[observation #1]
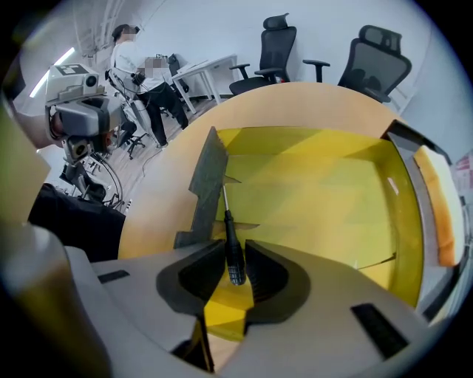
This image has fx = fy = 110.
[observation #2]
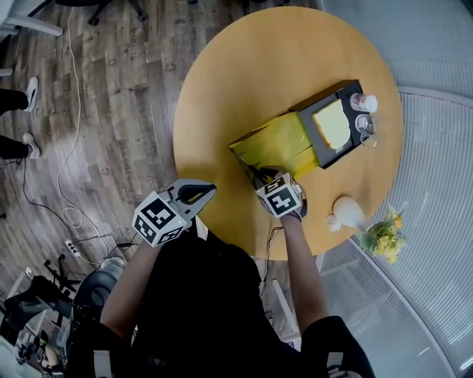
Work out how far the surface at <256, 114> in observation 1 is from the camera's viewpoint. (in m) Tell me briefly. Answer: Maybe 0.201 m.
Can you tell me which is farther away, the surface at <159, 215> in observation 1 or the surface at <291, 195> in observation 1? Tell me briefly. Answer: Looks like the surface at <159, 215> in observation 1.
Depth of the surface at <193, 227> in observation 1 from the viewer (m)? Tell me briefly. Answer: Approximately 0.097 m.
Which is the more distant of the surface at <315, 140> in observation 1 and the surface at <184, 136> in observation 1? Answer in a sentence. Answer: I'd go with the surface at <184, 136> in observation 1.
